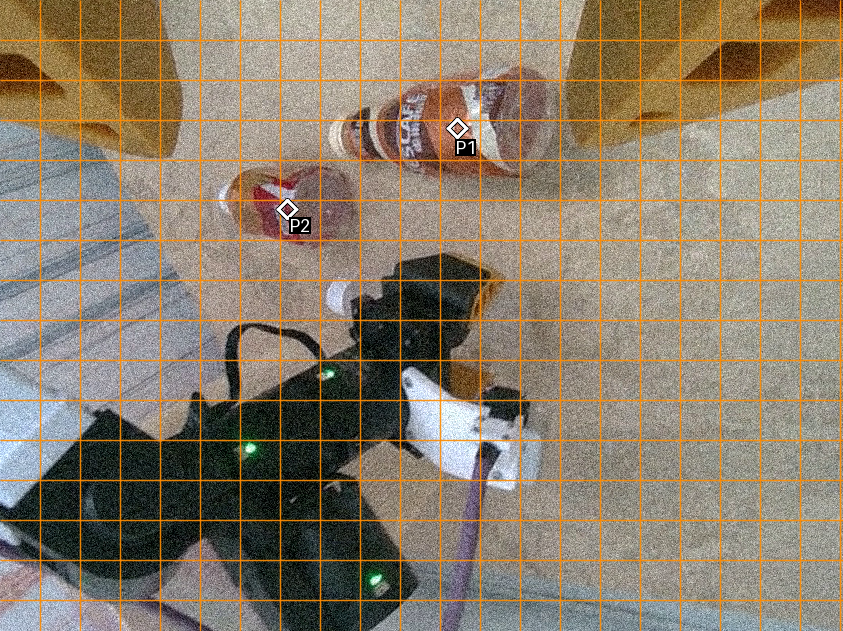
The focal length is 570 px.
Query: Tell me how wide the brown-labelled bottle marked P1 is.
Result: 5.1 centimetres
